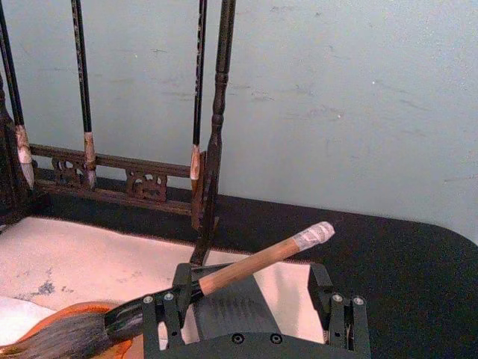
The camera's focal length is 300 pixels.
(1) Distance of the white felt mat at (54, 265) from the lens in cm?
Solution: roughly 31.6 cm
